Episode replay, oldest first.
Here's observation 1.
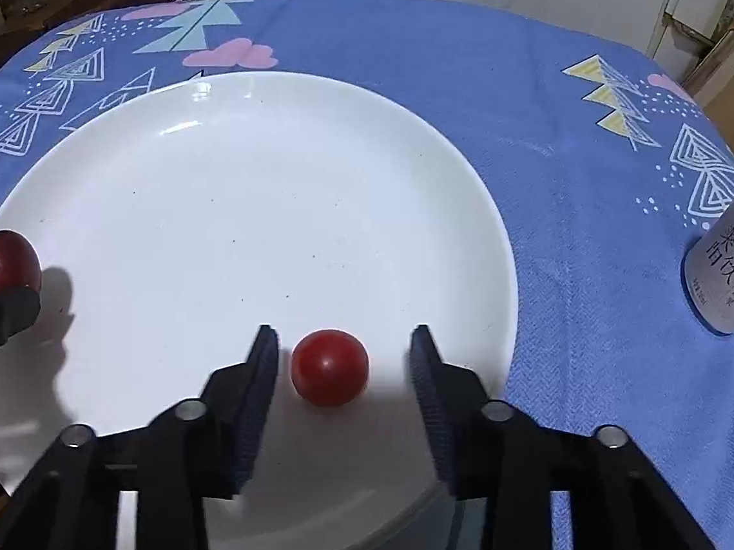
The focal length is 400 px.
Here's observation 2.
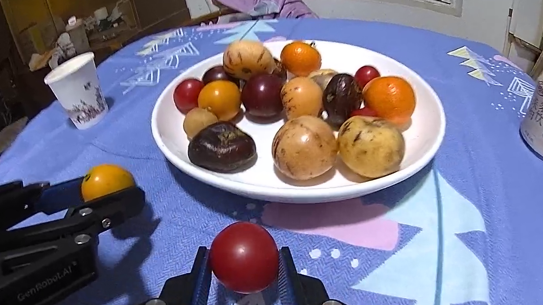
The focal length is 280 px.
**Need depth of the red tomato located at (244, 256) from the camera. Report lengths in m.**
0.111 metres.

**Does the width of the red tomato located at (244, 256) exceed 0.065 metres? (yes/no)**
no

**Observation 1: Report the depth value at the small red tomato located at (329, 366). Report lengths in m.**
Somewhere near 0.127 metres.

